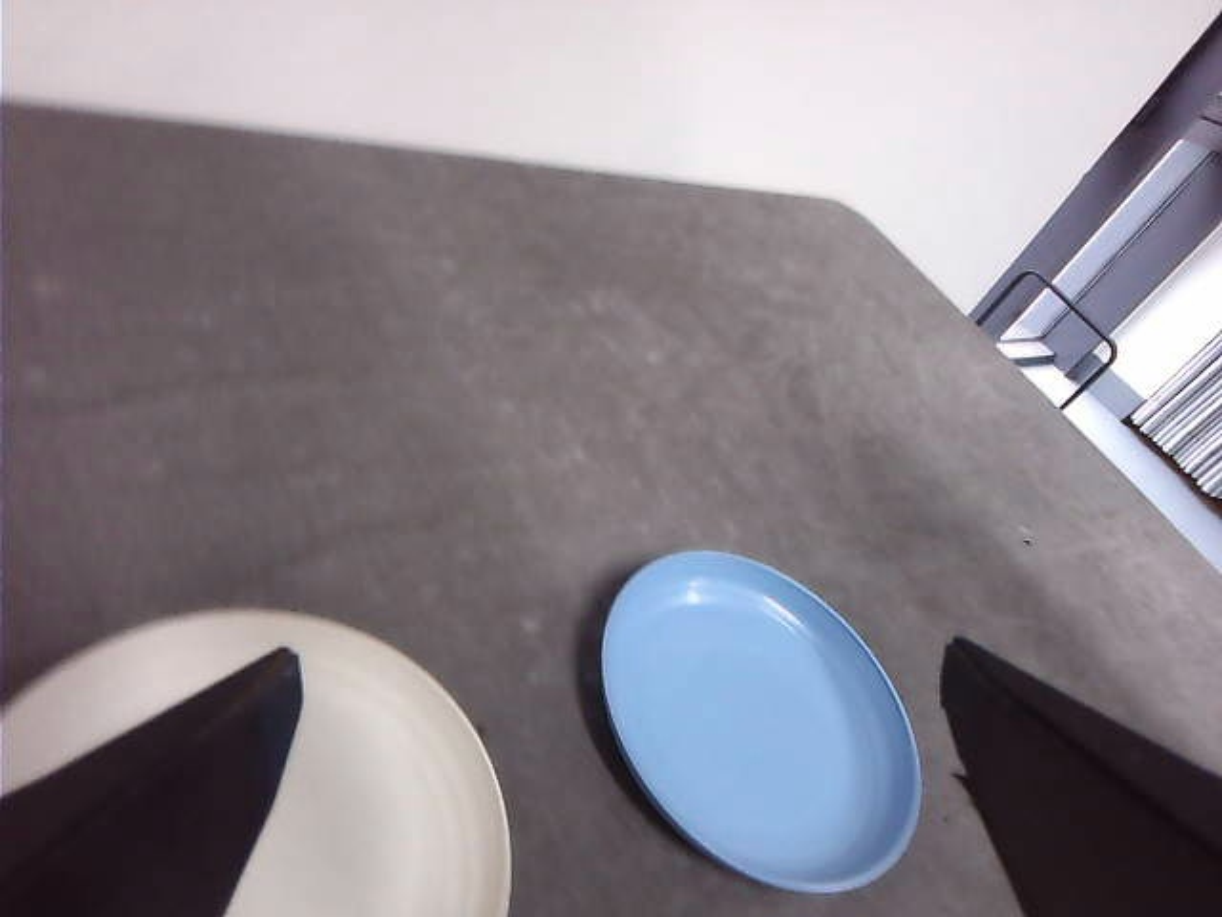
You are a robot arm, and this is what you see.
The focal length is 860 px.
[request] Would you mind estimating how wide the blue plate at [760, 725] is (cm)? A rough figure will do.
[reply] 20
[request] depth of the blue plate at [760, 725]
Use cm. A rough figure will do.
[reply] 49
